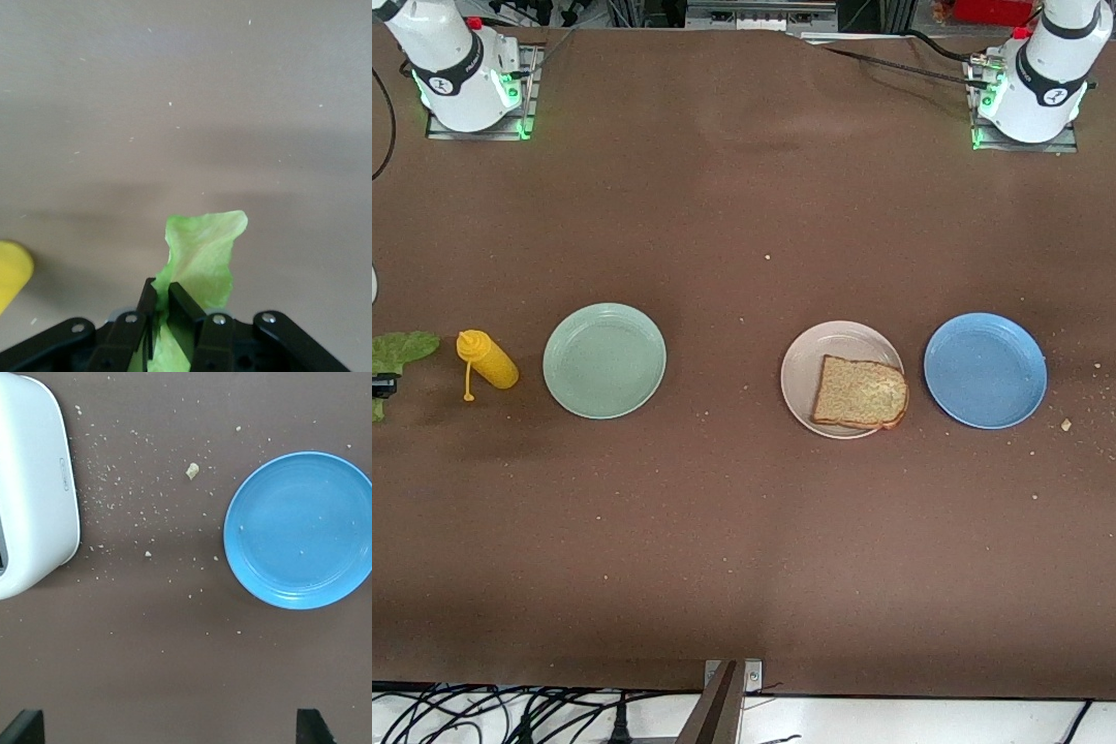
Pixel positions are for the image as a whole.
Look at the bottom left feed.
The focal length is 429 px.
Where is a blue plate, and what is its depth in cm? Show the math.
Location: (303, 529)
Edge pixels: (246, 588), (361, 473)
Size in the image = √((361 - 246)² + (588 - 473)²) = 163 px
True size ≈ 19.7 cm
Distance = focal length × true size / size in the image = 429 × 19.7 / 163 = 51.8 cm
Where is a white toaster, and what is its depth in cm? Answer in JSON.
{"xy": [36, 451], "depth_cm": 42.1}
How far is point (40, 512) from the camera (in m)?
0.418
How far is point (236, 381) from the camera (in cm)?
50.3
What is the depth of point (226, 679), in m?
0.605
